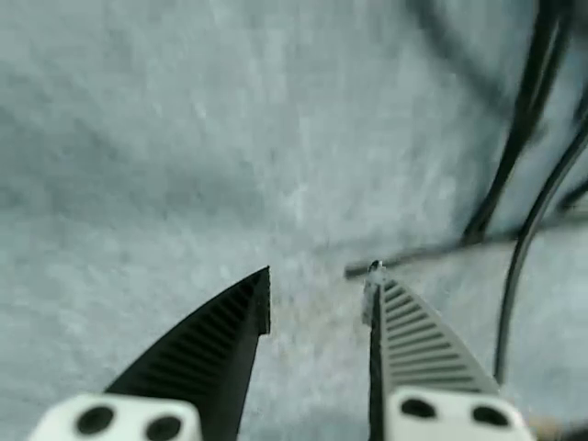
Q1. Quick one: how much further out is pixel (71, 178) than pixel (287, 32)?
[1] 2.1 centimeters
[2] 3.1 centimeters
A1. [1]

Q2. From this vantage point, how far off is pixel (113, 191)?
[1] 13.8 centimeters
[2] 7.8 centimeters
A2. [1]

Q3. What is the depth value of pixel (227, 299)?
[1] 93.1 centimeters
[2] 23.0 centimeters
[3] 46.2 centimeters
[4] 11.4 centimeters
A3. [4]

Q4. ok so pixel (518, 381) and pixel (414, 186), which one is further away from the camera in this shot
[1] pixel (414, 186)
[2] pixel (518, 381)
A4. [2]

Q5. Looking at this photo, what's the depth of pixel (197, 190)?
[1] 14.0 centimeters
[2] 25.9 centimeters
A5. [1]

